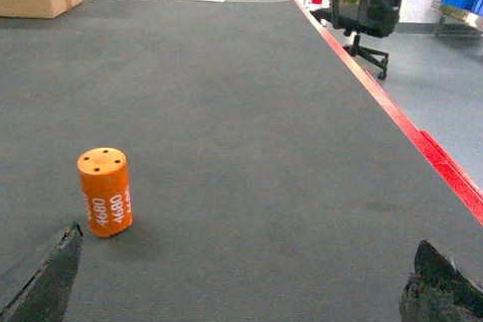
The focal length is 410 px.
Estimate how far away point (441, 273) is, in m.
0.086
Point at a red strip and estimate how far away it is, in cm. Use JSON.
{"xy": [443, 166], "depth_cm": 54.8}
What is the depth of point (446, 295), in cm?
8.4
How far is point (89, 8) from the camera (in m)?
1.304
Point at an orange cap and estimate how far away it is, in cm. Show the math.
Position in the image: (105, 191)
Edges: (98, 148), (115, 233)
Apparent size = sqrt((115 - 98)^2 + (233 - 148)^2) = 87 px
Real size ≈ 8.7 cm
Distance = focal length * real size / apparent size = 410 * 8.7 / 87 = 41.0 cm
